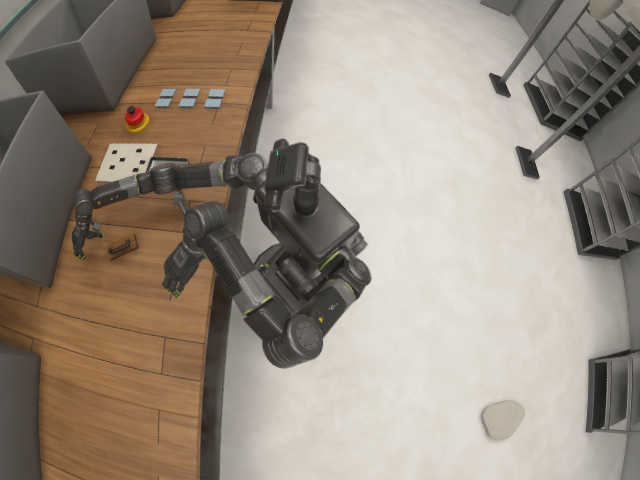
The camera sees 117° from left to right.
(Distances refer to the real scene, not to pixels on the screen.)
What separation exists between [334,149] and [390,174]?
49.1 cm

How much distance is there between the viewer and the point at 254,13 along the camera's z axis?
162.9 centimetres

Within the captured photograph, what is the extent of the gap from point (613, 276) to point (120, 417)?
171.87 inches

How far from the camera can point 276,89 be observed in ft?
8.60

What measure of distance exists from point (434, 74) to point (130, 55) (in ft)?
9.89

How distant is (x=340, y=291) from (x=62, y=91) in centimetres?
160.1

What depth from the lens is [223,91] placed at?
1.33 metres

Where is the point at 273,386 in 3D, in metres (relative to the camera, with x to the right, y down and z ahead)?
(-0.289, 0.911, 1.796)

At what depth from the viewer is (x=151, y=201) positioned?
1117mm

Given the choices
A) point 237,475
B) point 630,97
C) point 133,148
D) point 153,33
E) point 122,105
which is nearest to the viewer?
point 133,148

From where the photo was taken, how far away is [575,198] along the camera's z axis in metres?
2.62

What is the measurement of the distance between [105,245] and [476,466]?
2.68 m

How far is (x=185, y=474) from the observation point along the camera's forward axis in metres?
0.79

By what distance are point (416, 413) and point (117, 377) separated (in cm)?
179.6

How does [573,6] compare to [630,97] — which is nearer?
[630,97]

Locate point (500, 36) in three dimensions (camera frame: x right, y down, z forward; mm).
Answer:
(2941, -3315, 3773)

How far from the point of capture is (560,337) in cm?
213.0

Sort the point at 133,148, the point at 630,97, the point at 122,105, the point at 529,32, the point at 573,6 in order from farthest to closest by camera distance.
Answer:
the point at 529,32, the point at 573,6, the point at 630,97, the point at 122,105, the point at 133,148

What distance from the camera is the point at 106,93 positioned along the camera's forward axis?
1138 millimetres

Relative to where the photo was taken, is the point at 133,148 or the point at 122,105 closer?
the point at 133,148

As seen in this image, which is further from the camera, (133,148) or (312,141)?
(312,141)

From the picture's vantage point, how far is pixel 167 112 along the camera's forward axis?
1.27 meters

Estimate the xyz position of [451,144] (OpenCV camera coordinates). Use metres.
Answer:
(1.222, -0.887, 2.655)
